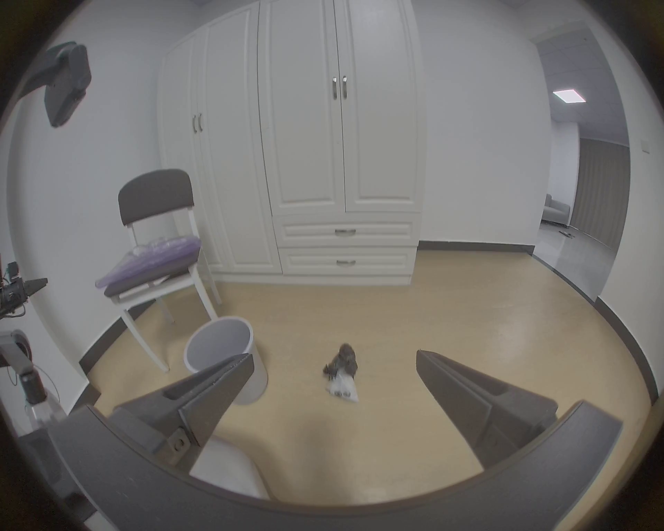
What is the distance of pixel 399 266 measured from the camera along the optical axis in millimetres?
994

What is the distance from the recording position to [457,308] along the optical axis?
2.745 ft

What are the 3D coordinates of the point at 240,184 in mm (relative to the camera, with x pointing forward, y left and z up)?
(860, 502, 442)

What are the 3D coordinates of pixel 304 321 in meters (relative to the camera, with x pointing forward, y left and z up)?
(0.847, 0.135, -0.271)

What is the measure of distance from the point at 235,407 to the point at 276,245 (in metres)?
0.82

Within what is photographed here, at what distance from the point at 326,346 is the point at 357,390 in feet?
0.75

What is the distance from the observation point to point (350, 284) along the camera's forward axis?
3.602ft

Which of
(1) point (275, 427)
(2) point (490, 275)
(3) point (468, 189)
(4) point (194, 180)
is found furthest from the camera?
(3) point (468, 189)

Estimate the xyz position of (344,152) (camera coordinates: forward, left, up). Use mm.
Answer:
(750, -57, 525)

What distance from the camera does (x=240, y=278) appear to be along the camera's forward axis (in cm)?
117.1

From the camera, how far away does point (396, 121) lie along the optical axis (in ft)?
2.13

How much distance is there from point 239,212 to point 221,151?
14.10 inches

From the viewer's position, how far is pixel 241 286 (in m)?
1.15

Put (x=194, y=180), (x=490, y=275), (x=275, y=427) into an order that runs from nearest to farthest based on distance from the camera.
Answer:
1. (x=275, y=427)
2. (x=194, y=180)
3. (x=490, y=275)

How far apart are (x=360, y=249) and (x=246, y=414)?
0.90 meters

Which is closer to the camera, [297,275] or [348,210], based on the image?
[348,210]

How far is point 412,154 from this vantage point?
0.71 meters

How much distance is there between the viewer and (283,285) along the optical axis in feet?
3.75

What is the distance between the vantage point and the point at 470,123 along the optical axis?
0.94 m

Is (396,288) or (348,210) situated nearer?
(348,210)

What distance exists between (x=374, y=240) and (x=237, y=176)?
82.1 centimetres

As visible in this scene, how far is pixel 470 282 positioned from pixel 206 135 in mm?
1848

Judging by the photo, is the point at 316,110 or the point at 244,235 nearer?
the point at 316,110
